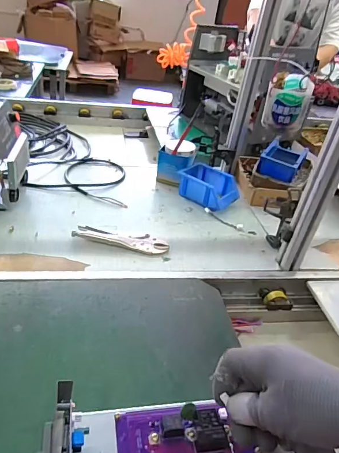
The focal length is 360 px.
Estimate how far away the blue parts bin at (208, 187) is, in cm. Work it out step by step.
Edges: (179, 175), (238, 199)
Real span parallel to the image plane ≈ 18.1 cm
Apparent span = √((238 − 179)² + (199 − 175)²) = 64 px
Depth = focal length × real span ÷ apparent span = 360 × 18.1 ÷ 64 = 101.8 cm
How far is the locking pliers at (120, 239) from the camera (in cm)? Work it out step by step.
Edges: (77, 226), (169, 249)
Real span parallel to the image plane ≈ 21.5 cm
Apparent span = √((169 − 77)² + (249 − 226)²) = 95 px
Depth = focal length × real span ÷ apparent span = 360 × 21.5 ÷ 95 = 81.5 cm
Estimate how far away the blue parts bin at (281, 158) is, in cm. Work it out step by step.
Edges: (261, 153), (300, 168)
Real span parallel to the image plane ≈ 12.2 cm
Apparent span = √((300 − 261)² + (168 − 153)²) = 42 px
Depth = focal length × real span ÷ apparent span = 360 × 12.2 ÷ 42 = 104.6 cm
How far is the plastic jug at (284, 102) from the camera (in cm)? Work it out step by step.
Edges: (294, 73), (280, 136)
Real span parallel to the image plane ≈ 10.1 cm
Apparent span = √((294 − 280)² + (136 − 73)²) = 65 px
Depth = focal length × real span ÷ apparent span = 360 × 10.1 ÷ 65 = 55.9 cm
